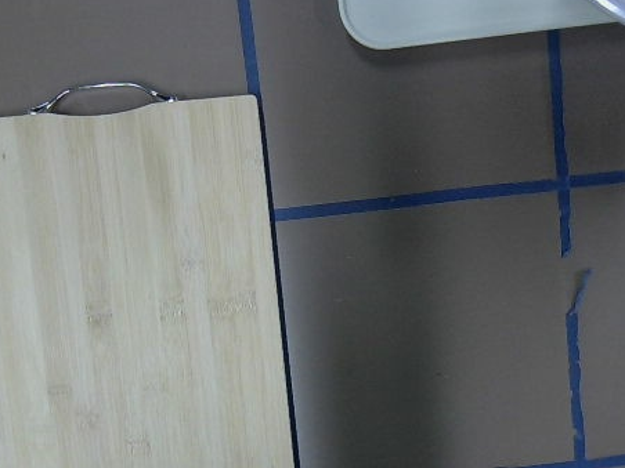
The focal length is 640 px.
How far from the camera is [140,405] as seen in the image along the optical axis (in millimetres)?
506

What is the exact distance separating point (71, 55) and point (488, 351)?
0.407 m

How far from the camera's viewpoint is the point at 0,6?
0.501 meters

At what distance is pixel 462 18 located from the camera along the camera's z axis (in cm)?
51.1

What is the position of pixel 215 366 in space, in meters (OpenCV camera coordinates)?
(-0.078, 0.106, 0.508)

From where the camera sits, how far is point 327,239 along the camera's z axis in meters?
0.517

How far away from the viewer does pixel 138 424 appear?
19.92 inches

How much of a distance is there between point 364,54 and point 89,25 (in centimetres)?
21.5

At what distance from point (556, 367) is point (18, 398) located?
0.437m

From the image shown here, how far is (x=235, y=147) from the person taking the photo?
0.505 metres

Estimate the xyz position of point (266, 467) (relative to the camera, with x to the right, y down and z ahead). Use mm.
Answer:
(-38, 190, 511)

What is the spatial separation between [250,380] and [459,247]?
19.9 centimetres

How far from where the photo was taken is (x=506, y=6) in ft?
1.680

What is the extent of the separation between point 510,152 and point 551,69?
0.071 m

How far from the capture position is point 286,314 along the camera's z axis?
51.9 cm

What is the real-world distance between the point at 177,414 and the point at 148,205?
6.68 inches

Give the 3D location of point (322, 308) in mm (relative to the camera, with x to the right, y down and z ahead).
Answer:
(8, 61, 519)

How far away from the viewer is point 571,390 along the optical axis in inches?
20.77
